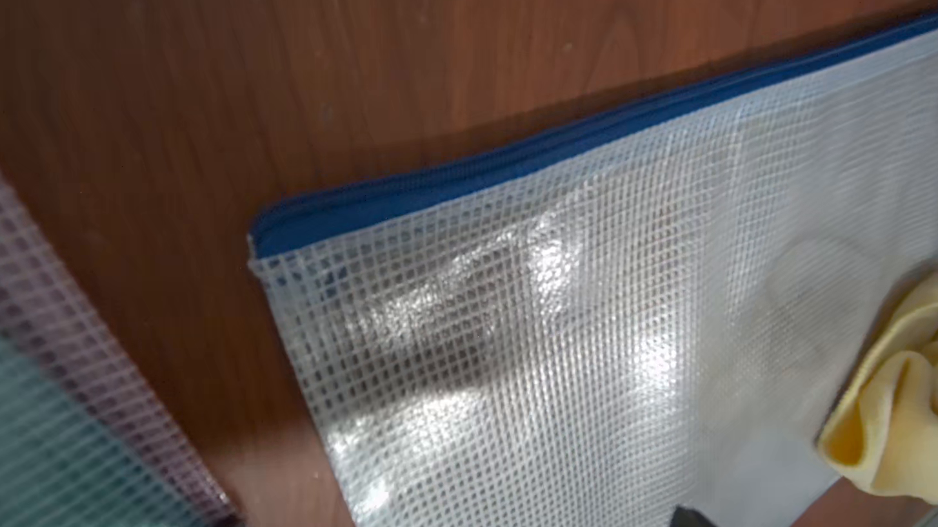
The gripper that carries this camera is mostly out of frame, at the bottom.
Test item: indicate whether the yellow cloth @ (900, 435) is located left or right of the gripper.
right
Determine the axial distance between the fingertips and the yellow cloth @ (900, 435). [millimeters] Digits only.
108
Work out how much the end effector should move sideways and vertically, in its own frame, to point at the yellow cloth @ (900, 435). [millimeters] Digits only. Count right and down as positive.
[234, 88]
